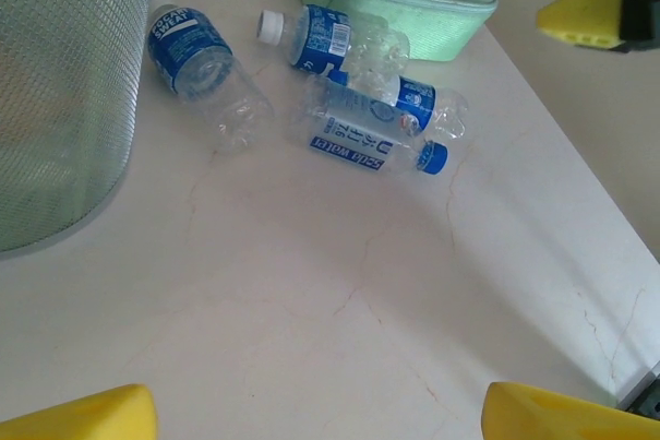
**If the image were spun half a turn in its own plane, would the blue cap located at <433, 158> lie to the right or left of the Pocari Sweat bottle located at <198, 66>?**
left

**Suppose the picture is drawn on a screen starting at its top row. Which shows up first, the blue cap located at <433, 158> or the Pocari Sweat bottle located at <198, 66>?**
the Pocari Sweat bottle

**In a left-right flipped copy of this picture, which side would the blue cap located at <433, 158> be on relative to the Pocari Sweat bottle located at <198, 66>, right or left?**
left

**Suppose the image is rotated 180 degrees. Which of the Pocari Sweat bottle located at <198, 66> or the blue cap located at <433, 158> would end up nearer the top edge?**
the blue cap

